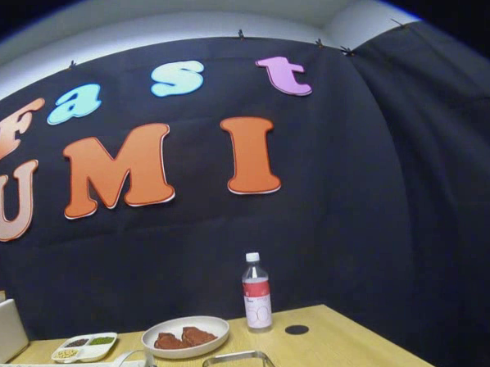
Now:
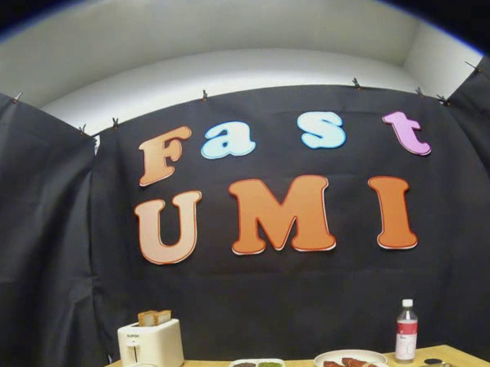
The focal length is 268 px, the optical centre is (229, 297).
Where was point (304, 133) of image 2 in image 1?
[156, 83]
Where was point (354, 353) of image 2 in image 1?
[197, 321]
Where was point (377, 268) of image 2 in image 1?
[229, 217]
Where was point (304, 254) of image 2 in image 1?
[139, 209]
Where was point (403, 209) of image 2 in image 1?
[263, 150]
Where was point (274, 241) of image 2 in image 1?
[106, 199]
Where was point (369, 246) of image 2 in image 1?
[217, 193]
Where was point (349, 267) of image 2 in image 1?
[194, 219]
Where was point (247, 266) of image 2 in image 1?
[83, 231]
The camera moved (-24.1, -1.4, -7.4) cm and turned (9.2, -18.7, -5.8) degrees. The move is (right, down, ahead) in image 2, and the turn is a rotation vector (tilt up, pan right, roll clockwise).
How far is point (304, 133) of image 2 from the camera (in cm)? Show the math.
Match in image 1: (156, 83)
Lens distortion: too large to triangulate
Depth ≈ 82.6 cm
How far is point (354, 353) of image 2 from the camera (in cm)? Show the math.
Match in image 1: (197, 321)
Lens distortion: too large to triangulate
Depth ≈ 73.0 cm
